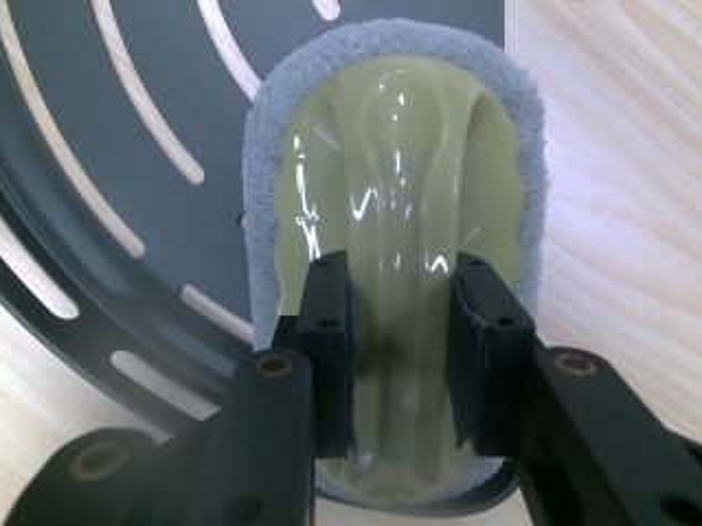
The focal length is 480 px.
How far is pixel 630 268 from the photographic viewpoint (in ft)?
0.608

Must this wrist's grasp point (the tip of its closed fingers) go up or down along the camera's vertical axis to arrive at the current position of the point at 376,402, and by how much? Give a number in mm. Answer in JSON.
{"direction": "down", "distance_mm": 20}

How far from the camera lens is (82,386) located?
0.700 feet

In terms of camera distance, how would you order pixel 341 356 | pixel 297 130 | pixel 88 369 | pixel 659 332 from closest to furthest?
pixel 341 356 → pixel 297 130 → pixel 88 369 → pixel 659 332

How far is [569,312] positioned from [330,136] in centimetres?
14.0

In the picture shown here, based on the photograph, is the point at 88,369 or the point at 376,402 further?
the point at 88,369

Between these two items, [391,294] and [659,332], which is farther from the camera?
[659,332]

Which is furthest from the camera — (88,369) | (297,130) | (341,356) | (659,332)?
(659,332)

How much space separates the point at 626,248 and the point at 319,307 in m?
0.154

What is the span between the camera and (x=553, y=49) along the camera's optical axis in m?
0.172

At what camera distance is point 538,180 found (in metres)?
0.104

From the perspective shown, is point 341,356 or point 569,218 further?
point 569,218

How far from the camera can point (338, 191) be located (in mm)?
97

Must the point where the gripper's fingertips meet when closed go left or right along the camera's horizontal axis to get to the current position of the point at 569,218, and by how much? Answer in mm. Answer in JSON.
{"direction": "right", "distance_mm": 75}

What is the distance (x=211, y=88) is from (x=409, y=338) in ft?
0.462

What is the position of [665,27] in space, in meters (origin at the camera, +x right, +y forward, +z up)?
(0.112, 0.168, 0.084)

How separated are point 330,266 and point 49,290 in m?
0.171

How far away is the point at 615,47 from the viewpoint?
171 millimetres

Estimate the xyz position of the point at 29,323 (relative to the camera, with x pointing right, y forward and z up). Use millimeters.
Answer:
(-112, 165, -21)

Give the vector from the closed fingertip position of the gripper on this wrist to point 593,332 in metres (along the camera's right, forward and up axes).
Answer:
(0.089, 0.079, -0.021)

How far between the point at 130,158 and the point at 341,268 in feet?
0.455

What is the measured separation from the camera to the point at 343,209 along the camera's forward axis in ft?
0.317

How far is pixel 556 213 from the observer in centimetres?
18.4

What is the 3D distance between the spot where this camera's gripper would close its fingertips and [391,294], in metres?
0.023

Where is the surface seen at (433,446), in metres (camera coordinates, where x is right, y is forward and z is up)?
(0.016, 0.093, -0.036)

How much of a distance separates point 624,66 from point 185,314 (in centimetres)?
19.5

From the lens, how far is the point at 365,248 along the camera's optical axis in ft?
0.295
